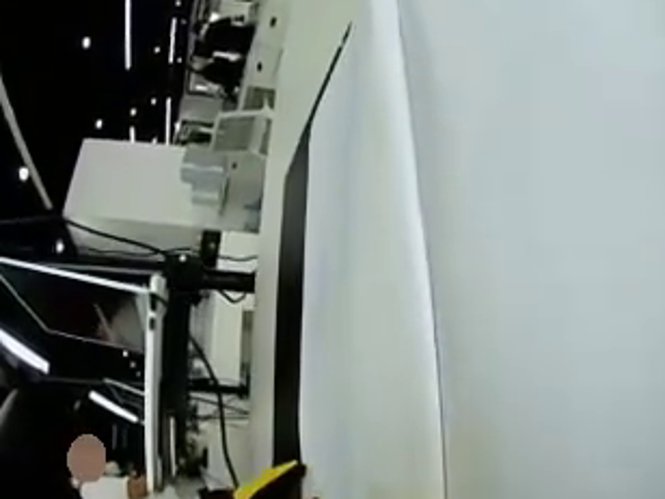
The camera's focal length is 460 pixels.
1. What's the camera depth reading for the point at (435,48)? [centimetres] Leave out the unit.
12.7
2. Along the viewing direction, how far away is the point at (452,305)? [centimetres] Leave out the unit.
10.1
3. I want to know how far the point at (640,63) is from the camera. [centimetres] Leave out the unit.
5.4
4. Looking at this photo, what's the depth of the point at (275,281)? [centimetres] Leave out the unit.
44.4
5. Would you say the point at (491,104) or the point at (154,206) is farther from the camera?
point at (154,206)
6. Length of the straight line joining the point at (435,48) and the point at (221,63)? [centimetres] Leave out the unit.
529.5
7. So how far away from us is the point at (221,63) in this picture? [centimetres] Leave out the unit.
481.6
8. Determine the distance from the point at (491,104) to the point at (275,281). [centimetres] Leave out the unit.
36.7
